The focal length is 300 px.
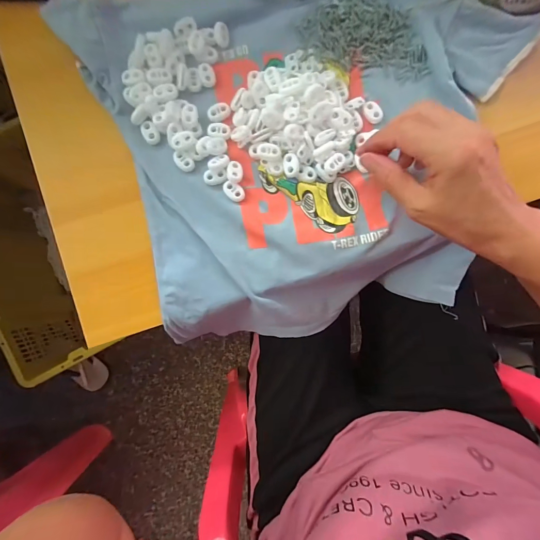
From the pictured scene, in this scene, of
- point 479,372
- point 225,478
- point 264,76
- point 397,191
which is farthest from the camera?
point 225,478

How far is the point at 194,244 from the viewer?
285mm

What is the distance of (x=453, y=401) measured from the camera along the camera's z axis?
0.345 meters

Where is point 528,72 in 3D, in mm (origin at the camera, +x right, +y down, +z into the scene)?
(259, -199, 302)

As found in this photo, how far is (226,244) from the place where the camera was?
0.284m

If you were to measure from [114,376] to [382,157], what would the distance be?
83.2cm

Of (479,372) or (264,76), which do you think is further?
(479,372)

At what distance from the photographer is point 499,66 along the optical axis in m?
0.299

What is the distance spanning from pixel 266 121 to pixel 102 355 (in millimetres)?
749

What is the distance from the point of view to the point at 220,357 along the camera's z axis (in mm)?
808

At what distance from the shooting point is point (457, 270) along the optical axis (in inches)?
12.60

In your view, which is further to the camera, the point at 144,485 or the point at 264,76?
the point at 144,485

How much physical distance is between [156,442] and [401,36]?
3.096 feet

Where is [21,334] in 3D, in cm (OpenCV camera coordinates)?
(-49.5, 12.9, 60.1)

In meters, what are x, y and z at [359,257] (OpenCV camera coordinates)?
(0.086, -0.012, 0.290)

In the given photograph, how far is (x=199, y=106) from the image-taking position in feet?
0.987

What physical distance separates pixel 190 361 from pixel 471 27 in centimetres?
81.8

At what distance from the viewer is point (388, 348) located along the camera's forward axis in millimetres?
387

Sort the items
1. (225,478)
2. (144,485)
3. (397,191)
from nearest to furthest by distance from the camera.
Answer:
(397,191) → (225,478) → (144,485)

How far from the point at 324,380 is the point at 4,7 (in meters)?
0.515

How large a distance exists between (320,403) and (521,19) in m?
0.455

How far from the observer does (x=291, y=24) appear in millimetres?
296
